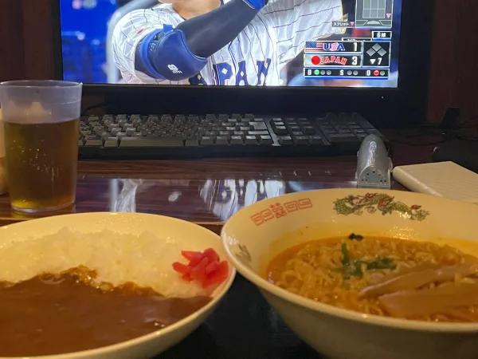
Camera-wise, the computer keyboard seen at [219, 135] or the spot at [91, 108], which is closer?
The computer keyboard seen at [219, 135].
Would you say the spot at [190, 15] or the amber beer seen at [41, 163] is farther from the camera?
The spot at [190, 15].
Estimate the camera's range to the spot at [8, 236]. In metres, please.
~0.736 m.
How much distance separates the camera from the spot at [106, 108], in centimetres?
~119.7 cm.
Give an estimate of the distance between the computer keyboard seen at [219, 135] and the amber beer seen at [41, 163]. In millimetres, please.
~256 mm.
